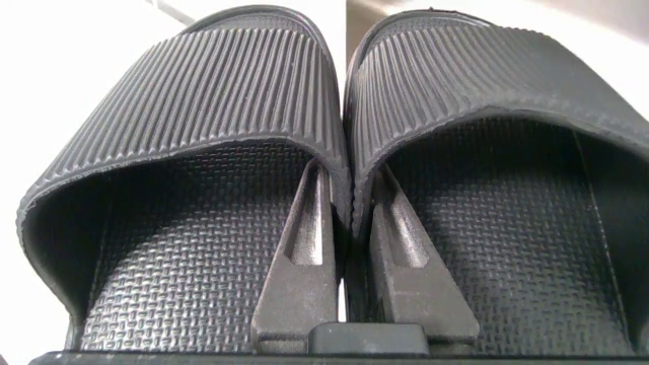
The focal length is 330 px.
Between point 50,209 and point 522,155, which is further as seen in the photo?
point 522,155

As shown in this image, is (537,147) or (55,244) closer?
(55,244)

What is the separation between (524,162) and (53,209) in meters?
0.142

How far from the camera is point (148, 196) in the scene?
0.356 feet

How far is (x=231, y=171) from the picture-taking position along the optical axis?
115 millimetres

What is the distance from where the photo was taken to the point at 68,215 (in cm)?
8.9

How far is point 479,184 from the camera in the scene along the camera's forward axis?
0.111 metres

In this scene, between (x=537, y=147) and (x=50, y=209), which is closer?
(x=50, y=209)

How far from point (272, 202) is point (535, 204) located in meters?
0.084

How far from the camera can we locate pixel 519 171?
0.372 feet

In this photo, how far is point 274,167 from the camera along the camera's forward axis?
0.116 meters

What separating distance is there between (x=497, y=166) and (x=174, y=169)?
11.1cm

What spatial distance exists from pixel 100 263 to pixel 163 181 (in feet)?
0.099

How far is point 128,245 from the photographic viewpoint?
100 millimetres

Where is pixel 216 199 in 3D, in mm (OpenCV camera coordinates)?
(-35, 6, 109)

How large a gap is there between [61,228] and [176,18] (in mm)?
1504

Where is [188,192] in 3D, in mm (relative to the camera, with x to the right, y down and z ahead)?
(-45, 4, 111)

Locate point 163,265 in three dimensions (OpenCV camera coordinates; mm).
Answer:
(-46, 24, 95)

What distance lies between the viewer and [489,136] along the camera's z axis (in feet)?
0.391

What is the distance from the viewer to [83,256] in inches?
3.71

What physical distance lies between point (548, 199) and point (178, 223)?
0.117 m
